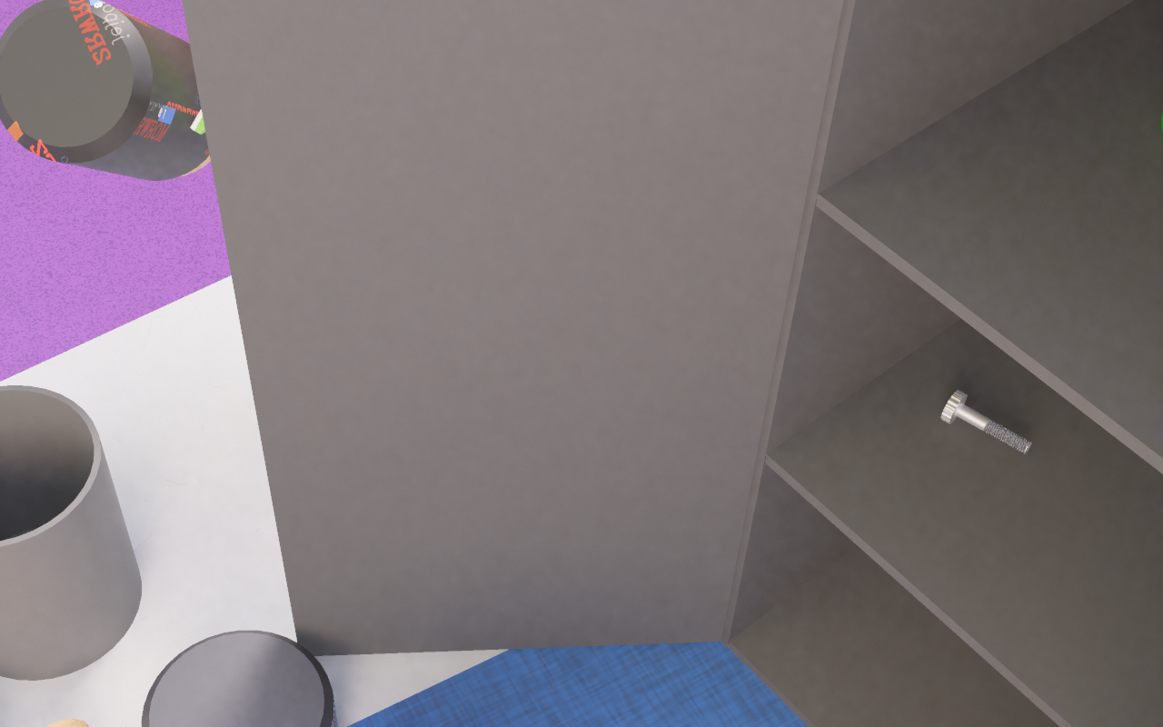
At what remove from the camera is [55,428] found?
2.548ft

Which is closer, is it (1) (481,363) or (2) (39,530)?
(1) (481,363)

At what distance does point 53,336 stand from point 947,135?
164.4 centimetres

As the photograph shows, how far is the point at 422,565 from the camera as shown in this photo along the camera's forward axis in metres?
0.743

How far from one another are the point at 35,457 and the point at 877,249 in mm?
436

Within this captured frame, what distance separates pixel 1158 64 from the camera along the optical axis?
2.075ft

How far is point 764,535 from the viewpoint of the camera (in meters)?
0.750

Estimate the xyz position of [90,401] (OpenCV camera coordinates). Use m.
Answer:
(-0.264, 0.020, 0.896)

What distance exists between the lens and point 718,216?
0.588 metres

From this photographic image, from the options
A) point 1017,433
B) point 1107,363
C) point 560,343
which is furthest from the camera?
point 1017,433

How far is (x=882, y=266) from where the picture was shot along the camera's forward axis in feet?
2.148

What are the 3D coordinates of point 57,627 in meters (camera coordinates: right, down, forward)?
(-0.239, 0.120, 0.760)

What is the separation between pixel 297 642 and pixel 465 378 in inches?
8.17

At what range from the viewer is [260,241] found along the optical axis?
583 mm

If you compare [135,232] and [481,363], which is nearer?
[481,363]

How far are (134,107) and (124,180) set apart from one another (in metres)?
1.621

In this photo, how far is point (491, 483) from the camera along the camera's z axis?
0.699 meters
